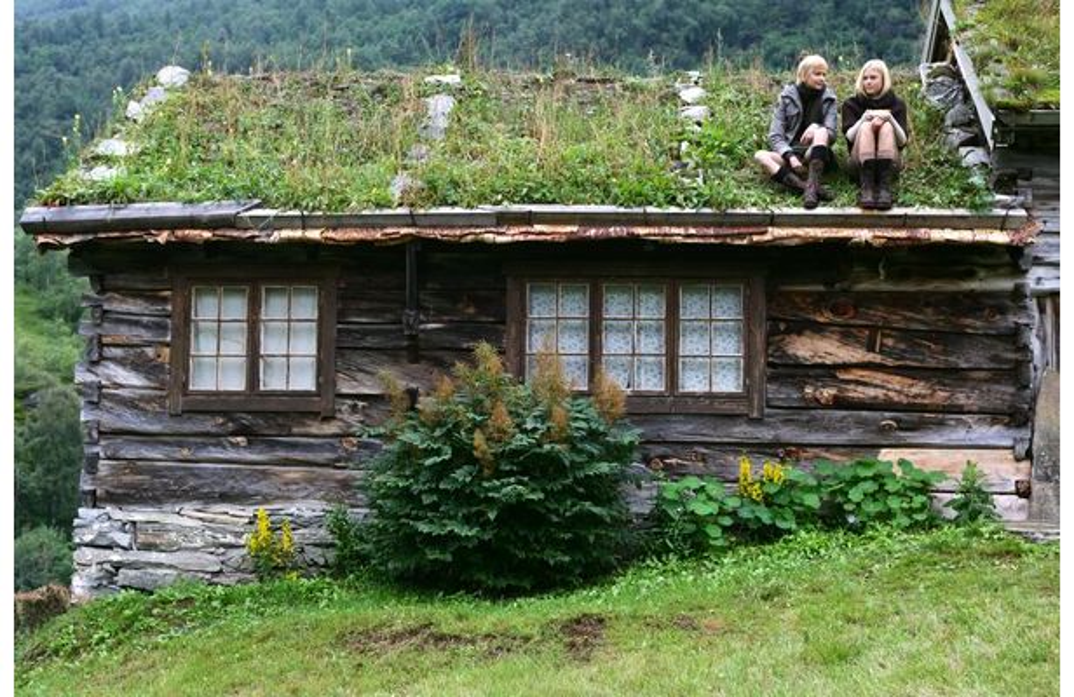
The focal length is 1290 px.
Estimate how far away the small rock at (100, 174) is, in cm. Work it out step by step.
Edges: (82, 176), (118, 170)
Physical size ≈ 29.5 cm
Size in the image = √((118 − 82)² + (176 − 170)²) = 36 px
Distance from the camera = focal length × physical size ÷ size in the image = 1290 × 29.5 ÷ 36 = 1057.1 cm
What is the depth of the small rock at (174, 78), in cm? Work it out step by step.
Edges: (155, 77), (189, 77)
Physical size ≈ 34.3 cm
Size in the image = 189 − 155 = 34 px
Distance from the camera = focal length × physical size ÷ size in the image = 1290 × 34.3 ÷ 34 = 1301.4 cm
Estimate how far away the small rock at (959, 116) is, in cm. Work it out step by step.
Edges: (944, 116), (975, 116)
Physical size ≈ 26.4 cm
Size in the image = 975 − 944 = 31 px
Distance from the camera = focal length × physical size ÷ size in the image = 1290 × 26.4 ÷ 31 = 1098.6 cm
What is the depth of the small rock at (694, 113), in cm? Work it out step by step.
Edges: (679, 113), (710, 113)
Physical size ≈ 28.0 cm
Size in the image = 710 − 679 = 31 px
Distance from the camera = focal length × physical size ÷ size in the image = 1290 × 28.0 ÷ 31 = 1165.2 cm
